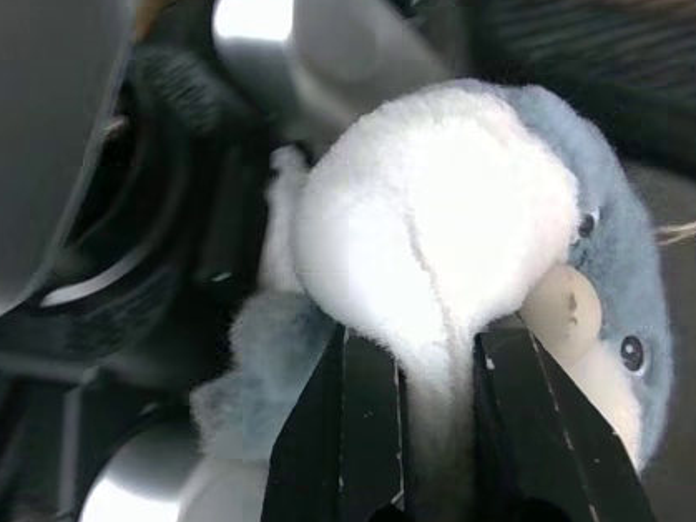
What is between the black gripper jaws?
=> part of a plush toy
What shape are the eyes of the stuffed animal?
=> round
Let me know the depth of pixel (x=427, y=504).
=> Approximately 7.6 cm.
Check whether the distance from the camera to the plush toy at (x=455, y=220) is below 4 cm.
=> No
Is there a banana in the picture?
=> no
What is the true 3D distance from pixel (x=357, y=368) to the plush toy at (x=455, y=220)?
=> I get 2.2 cm.
